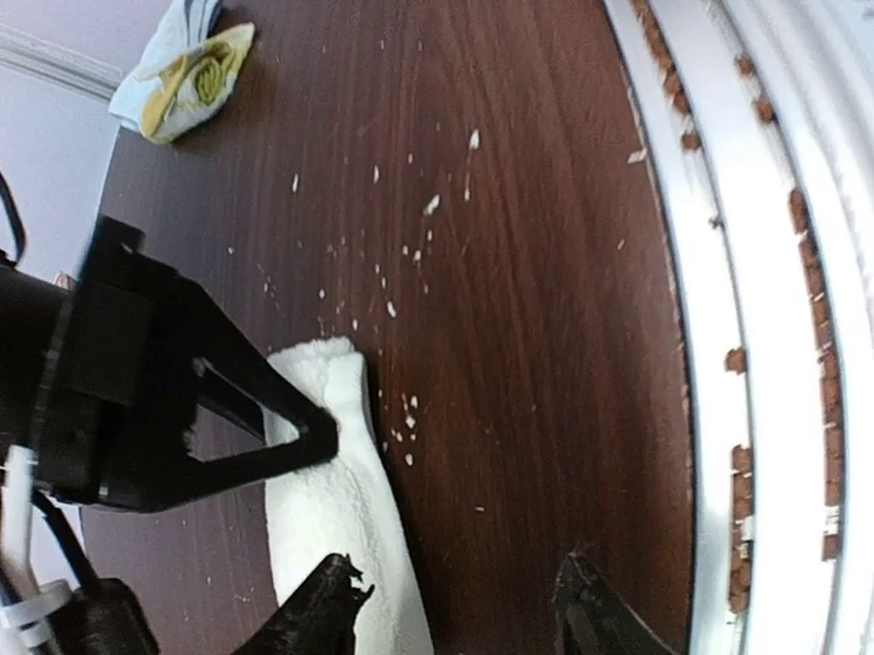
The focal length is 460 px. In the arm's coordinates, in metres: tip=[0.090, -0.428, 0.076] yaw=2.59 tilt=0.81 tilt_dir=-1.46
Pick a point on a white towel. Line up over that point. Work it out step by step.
White towel: pixel (335, 505)
Spot straight below the gripper: (553, 526)
Error right in the picture ≈ -0.067 m
Error up in the picture ≈ 0.006 m
Picture right, in the arm's axes = (cos(yaw), sin(yaw)) = (cos(2.59), sin(2.59)) = (-0.852, 0.524)
Picture up, in the arm's axes = (-sin(yaw), cos(yaw)) = (-0.524, -0.852)
Move = error right × picture right + error up × picture up = -0.067 × (-0.852, 0.524) + 0.006 × (-0.524, -0.852) = (0.054, -0.040) m
New position = tip + move = (0.090, -0.428) + (0.054, -0.040) = (0.144, -0.468) m
Length of the move = √(0.054² + (-0.040)²) = 0.067 m
Already lined up (within 0.02 m)? 0.067 ≥ 0.02, so no
